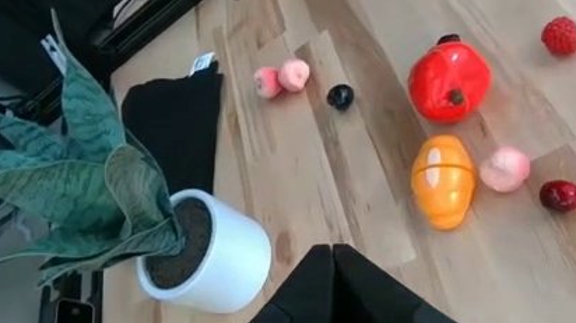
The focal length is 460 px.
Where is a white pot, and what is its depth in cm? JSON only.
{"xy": [222, 287], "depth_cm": 37.7}
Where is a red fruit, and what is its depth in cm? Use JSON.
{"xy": [561, 35], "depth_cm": 32.7}
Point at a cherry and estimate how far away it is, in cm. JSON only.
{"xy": [561, 192], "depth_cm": 28.6}
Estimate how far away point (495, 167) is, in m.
0.31
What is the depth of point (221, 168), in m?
0.50
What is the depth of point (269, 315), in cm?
7.0
